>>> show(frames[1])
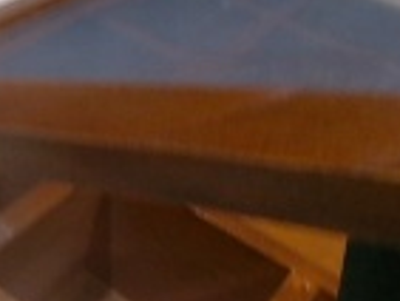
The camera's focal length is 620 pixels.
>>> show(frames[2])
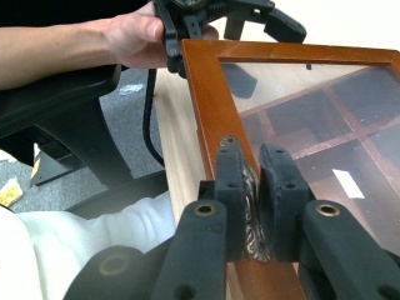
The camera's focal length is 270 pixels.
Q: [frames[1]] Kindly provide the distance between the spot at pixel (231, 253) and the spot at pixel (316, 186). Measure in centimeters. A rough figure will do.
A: The direct distance between the spot at pixel (231, 253) and the spot at pixel (316, 186) works out to 10 cm.
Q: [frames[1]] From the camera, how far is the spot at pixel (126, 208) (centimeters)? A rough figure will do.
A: The spot at pixel (126, 208) lies at roughly 18 cm from the camera.
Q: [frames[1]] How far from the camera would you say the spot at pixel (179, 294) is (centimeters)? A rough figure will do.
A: The distance from the camera to the spot at pixel (179, 294) comes out to 19 cm.
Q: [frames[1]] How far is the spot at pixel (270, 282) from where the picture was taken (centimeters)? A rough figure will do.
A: From the lens, the spot at pixel (270, 282) is about 17 cm away.
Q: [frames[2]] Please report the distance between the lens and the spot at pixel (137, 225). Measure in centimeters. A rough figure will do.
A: From where the picture was taken, the spot at pixel (137, 225) is about 37 cm away.
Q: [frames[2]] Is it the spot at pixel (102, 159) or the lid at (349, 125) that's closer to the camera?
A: Between the spot at pixel (102, 159) and the lid at (349, 125), the one more in the foreground is the lid at (349, 125).
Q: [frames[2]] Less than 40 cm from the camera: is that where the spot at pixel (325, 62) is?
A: Yes.
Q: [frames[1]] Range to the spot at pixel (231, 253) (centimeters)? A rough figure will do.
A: The estimated depth of the spot at pixel (231, 253) from the camera is 17 cm.
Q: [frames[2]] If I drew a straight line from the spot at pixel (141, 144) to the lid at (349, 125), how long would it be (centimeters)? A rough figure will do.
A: The spot at pixel (141, 144) and the lid at (349, 125) sit about 132 cm from each other.
